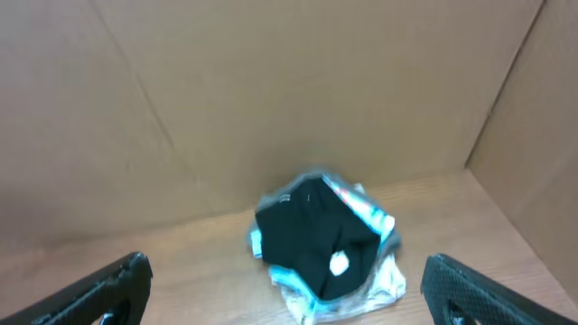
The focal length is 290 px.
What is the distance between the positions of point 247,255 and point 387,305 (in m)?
0.311

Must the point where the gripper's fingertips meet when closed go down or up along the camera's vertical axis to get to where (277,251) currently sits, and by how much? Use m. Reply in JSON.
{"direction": "down", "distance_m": 0.127}

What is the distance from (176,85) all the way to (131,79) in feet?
0.215

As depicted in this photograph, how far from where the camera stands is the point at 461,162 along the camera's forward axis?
0.743 meters

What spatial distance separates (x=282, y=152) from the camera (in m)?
0.619

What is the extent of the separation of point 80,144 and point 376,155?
595mm

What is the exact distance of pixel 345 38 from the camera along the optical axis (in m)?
0.450

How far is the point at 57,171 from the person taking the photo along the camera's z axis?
56.2 cm

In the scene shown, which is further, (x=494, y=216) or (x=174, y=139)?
(x=494, y=216)

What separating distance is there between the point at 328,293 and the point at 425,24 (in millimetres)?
458

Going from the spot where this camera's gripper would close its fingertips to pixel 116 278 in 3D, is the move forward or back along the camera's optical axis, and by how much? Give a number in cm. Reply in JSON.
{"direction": "back", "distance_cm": 1.8}

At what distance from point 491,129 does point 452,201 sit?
186 mm

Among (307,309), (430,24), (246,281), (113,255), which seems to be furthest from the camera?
(113,255)

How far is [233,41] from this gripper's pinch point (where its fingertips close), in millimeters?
400

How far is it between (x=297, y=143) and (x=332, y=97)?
12.7cm

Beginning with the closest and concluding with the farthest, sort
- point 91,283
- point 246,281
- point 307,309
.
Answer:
1. point 91,283
2. point 307,309
3. point 246,281

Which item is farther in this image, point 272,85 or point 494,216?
point 494,216

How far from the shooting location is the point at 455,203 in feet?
2.274

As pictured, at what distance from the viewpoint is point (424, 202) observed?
0.706 metres

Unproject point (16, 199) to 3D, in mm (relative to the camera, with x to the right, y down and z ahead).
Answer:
(-560, 81, 602)

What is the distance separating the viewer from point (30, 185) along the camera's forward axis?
578mm

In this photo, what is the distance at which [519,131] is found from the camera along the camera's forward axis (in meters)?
0.562

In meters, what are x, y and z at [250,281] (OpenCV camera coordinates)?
(-0.076, 0.257, 0.625)

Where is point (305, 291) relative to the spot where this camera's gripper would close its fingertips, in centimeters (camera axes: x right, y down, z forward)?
(3.3, 18.7, 40.4)

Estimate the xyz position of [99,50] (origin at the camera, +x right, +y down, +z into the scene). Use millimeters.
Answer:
(-261, -155, 406)

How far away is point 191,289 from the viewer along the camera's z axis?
62.8 cm
